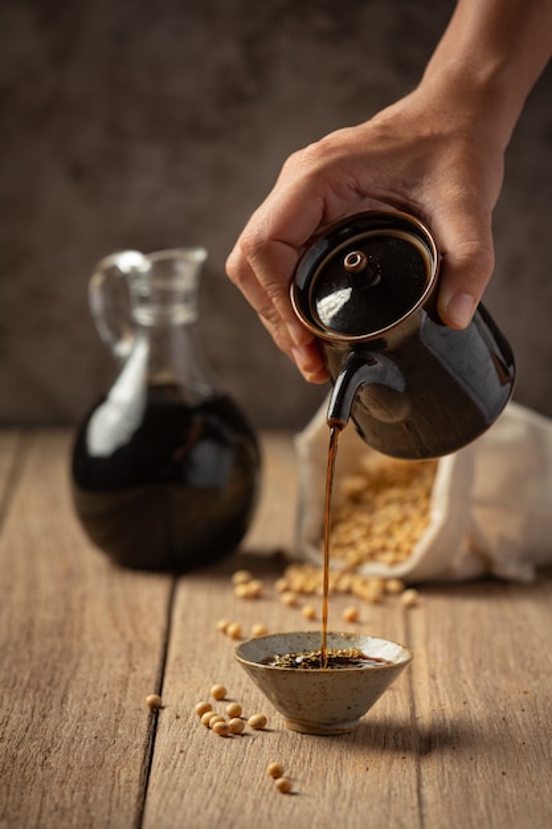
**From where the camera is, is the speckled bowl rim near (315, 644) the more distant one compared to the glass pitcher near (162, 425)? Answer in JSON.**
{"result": false}

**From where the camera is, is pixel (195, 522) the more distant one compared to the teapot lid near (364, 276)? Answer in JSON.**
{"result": true}

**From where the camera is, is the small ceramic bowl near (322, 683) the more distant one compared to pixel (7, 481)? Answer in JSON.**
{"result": false}

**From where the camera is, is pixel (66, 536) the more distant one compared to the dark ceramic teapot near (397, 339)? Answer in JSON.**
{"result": true}

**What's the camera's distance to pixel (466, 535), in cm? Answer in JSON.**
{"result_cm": 110.7}

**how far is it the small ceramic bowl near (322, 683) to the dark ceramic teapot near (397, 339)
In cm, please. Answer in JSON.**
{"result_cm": 15.7}

